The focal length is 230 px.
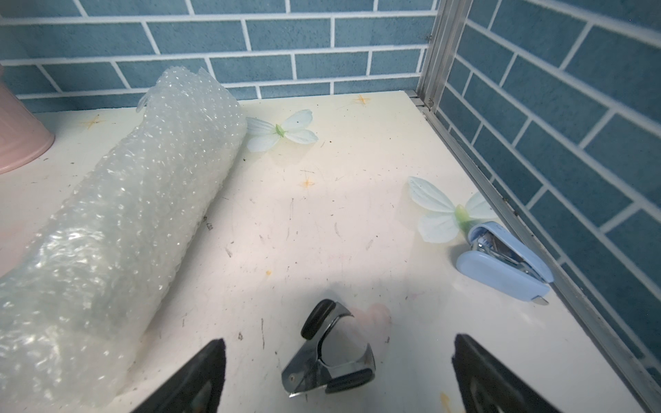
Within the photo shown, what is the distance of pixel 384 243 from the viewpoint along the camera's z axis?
8.36 inches

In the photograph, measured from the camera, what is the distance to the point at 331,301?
15.1 cm

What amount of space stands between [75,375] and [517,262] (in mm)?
280

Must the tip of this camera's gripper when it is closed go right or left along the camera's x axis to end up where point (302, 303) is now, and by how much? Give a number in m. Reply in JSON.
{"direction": "left", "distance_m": 0.024}

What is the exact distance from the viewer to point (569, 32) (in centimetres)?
23.0

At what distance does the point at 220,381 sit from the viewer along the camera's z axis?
3.54 inches

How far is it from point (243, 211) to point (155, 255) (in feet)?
0.29

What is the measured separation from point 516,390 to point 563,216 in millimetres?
277

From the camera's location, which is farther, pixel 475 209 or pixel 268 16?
pixel 268 16

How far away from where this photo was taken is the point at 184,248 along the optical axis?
17.9 cm

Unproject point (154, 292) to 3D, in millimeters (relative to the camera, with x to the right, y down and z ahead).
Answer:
(-115, 47, 149)

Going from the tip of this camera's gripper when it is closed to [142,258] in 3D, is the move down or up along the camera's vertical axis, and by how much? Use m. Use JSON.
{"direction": "up", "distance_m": 0.025}

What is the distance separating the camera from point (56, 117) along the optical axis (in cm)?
32.1

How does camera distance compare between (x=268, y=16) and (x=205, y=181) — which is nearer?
(x=205, y=181)

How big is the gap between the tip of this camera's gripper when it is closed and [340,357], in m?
0.06

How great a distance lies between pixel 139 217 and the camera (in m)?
0.15

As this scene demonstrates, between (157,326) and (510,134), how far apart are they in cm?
41.9

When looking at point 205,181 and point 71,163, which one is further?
point 71,163

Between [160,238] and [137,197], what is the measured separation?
0.03 metres

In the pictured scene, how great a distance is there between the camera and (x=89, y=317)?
118 mm

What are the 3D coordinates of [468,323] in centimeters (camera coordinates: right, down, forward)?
(10.0, 7.5, 17.1)

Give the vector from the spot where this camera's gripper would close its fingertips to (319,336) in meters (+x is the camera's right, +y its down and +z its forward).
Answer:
(-0.009, 0.021, 0.050)

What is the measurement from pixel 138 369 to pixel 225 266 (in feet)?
0.25

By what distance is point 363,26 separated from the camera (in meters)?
0.36

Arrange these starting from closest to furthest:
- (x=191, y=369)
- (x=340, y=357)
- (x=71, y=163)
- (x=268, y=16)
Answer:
(x=191, y=369) < (x=340, y=357) < (x=71, y=163) < (x=268, y=16)

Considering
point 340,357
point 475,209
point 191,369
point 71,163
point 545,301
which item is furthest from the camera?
point 71,163

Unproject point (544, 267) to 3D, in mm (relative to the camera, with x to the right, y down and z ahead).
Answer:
(159, 38, 175)
